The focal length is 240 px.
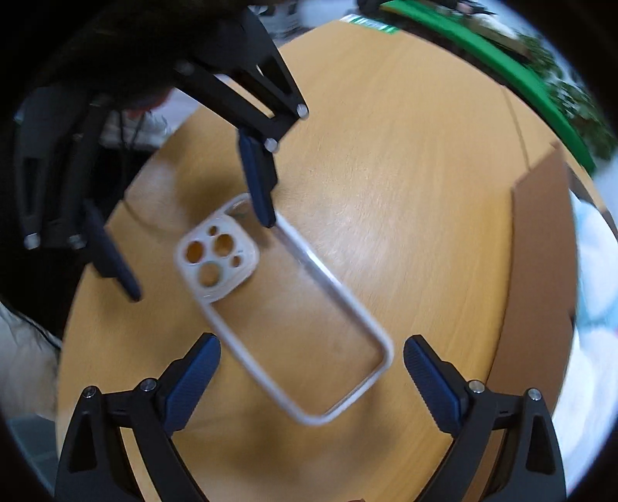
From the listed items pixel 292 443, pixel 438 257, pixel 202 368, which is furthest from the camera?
pixel 438 257

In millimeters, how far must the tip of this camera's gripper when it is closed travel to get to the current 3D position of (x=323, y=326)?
21

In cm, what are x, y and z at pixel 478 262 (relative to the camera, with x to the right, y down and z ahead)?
(14.6, -0.3, 16.8)

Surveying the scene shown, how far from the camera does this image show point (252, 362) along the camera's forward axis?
140 millimetres

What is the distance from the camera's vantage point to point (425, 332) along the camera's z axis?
152 millimetres

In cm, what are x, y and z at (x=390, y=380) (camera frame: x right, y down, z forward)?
(5.5, 7.9, 14.3)

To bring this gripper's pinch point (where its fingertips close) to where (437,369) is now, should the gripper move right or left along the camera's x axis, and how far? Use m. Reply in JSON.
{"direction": "right", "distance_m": 0.050}

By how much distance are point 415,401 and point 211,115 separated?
30.5 cm

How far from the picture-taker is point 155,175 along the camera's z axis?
0.167 metres

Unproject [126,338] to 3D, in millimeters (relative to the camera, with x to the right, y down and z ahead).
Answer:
(-138, 56, 134)

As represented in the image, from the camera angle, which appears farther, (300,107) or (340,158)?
(340,158)

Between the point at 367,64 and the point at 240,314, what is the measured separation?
339mm

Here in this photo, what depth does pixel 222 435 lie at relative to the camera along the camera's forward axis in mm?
125

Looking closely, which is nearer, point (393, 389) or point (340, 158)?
point (393, 389)

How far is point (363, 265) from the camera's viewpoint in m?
0.160

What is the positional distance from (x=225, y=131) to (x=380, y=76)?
0.211 metres

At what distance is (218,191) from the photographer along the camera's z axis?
16.6 centimetres

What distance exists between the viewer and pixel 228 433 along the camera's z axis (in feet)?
0.412

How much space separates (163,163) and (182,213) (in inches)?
2.46

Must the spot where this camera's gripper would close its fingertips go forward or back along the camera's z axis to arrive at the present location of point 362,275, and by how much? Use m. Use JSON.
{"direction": "forward", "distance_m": 0.029}

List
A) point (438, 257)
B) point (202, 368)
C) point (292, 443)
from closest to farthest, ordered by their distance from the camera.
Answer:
point (202, 368), point (292, 443), point (438, 257)

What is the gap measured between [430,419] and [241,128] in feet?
0.739

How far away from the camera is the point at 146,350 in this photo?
134mm

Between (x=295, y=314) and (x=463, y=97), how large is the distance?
0.387m

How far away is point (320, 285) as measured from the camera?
15.5cm

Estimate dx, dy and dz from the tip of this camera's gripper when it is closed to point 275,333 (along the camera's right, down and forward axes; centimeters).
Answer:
(-2.3, 0.7, 1.6)

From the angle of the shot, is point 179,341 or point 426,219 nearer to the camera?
point 179,341
